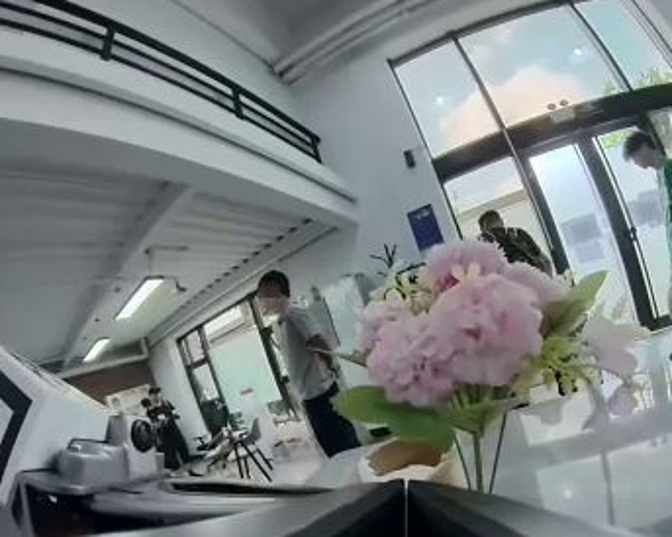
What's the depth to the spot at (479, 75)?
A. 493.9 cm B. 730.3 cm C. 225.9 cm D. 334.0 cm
D
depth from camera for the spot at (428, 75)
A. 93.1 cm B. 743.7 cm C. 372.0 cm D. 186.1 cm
C
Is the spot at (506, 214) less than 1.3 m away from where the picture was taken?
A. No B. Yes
A
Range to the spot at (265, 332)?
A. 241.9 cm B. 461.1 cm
B
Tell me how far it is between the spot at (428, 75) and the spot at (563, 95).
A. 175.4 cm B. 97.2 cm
A
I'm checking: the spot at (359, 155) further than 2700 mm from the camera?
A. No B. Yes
B
